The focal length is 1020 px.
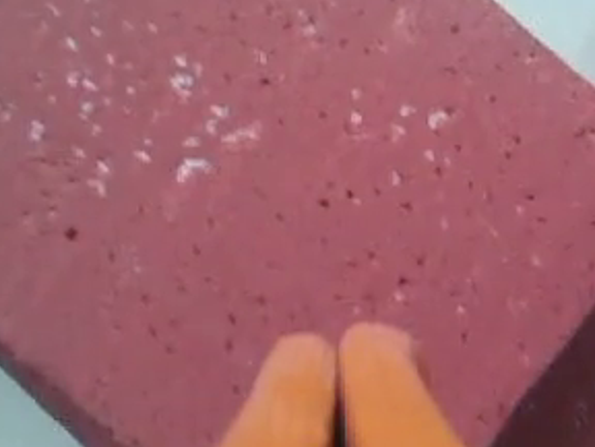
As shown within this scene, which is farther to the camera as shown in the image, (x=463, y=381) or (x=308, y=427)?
(x=463, y=381)

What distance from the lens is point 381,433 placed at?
94 mm

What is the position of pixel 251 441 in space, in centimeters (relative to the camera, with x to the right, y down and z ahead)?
(-0.4, 1.9, 9.2)

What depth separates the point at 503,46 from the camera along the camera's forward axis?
21.1 cm

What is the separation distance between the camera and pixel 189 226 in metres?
0.210

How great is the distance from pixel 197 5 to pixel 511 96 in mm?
69

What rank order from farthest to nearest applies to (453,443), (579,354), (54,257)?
(579,354) > (54,257) > (453,443)

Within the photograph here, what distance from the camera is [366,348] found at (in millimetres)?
113

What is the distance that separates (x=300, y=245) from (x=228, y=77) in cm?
3.8

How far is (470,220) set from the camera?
0.211m

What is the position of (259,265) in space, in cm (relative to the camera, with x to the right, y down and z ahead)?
(-0.8, 0.9, 21.0)

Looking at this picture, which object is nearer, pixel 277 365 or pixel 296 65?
pixel 277 365

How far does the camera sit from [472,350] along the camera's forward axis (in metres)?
0.211

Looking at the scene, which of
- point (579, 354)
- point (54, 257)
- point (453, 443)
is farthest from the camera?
point (579, 354)

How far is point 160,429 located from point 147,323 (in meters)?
0.021

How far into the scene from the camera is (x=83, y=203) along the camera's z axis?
20.9 centimetres

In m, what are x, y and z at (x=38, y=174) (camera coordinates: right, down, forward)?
(-0.052, -0.010, 0.208)

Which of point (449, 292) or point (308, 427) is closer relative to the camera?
point (308, 427)

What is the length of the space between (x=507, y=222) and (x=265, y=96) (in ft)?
0.187

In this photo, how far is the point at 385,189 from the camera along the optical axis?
0.693ft

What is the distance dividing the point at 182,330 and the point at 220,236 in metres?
0.020

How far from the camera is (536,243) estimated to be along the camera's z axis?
0.695ft

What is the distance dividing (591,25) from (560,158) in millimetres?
120
